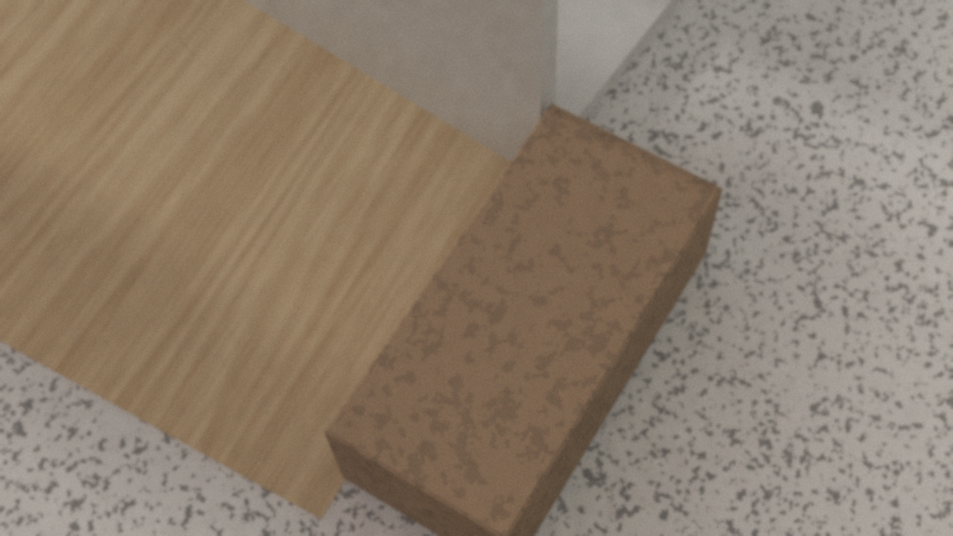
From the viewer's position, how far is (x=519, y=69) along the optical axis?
0.336 m

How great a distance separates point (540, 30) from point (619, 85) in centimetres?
7.9

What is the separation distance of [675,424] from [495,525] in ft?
0.223

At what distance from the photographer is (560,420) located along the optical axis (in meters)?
0.309

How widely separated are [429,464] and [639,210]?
0.262 ft

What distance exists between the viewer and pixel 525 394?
312 millimetres

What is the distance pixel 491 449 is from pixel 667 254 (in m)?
0.063

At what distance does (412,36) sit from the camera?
0.358m

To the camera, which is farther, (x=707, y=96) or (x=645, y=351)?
(x=707, y=96)

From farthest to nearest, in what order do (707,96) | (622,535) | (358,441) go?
(707,96)
(622,535)
(358,441)

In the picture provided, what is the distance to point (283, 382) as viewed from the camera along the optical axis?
35.5 centimetres

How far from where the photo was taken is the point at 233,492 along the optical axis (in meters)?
0.343

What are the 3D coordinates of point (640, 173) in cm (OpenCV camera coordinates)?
(4.0, -2.3, 33.5)

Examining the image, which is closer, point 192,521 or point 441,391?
point 441,391

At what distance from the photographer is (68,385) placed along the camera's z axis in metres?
0.357

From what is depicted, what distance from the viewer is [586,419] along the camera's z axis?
31.7 cm

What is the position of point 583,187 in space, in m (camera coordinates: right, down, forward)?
(0.026, -0.020, 0.334)

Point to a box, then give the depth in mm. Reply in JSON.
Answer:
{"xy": [526, 333], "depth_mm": 318}
